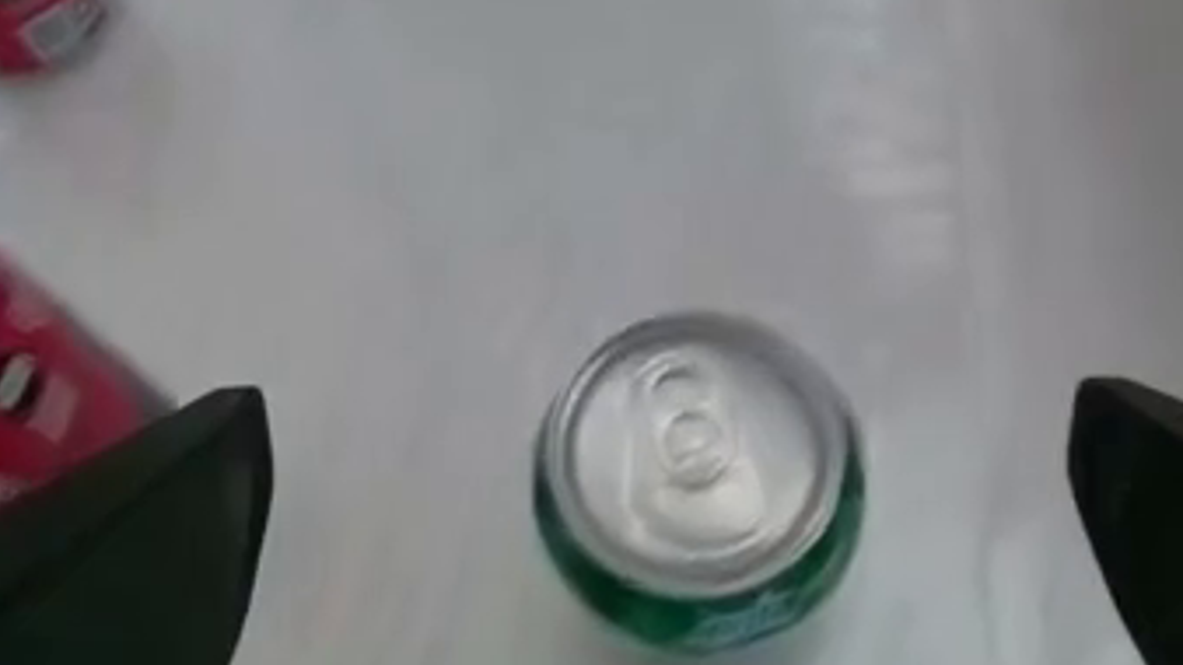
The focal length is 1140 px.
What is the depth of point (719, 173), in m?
0.383
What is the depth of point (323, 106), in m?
0.415
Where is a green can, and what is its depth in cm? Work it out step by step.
Location: (698, 477)
Endpoints: (700, 316), (700, 652)
Size in pixels = 652 - 316 = 336 px
Physical size ≈ 6.3 cm
Distance = focal length * physical size / size in pixels = 1140 * 6.3 / 336 = 21.4 cm
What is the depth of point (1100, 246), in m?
0.356
